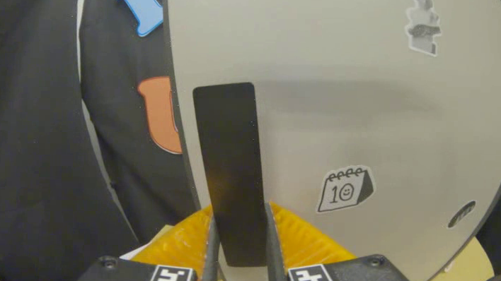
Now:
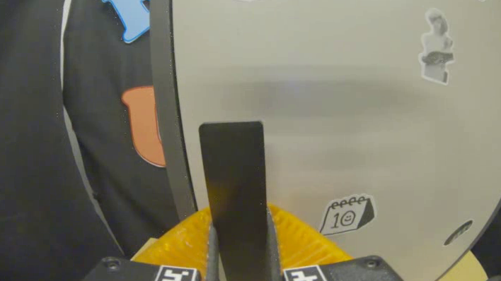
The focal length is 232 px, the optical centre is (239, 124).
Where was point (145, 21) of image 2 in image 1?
[158, 15]
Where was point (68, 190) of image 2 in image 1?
[88, 176]
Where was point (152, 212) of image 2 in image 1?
[168, 199]
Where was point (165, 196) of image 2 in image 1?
[181, 182]
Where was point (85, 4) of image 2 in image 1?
[99, 1]
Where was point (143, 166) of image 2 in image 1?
[159, 154]
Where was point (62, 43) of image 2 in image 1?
[78, 39]
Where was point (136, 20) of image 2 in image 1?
[150, 15]
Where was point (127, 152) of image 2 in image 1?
[143, 140]
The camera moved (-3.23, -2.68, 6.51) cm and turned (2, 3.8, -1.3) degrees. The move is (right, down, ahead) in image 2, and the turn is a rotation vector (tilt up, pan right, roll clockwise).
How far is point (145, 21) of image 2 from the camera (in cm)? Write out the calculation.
Same point in image 1: (158, 15)
Lens distortion: too large to triangulate
Estimated depth ≈ 63.5 cm
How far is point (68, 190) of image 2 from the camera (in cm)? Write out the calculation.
Same point in image 1: (88, 176)
Lens distortion: too large to triangulate
Estimated depth ≈ 66.3 cm
